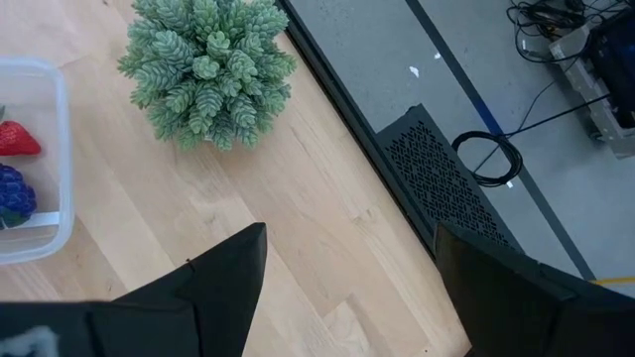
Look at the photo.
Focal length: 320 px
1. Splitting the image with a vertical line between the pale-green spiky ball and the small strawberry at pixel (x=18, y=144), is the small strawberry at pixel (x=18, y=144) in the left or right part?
left
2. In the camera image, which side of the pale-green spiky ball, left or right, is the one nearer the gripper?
right
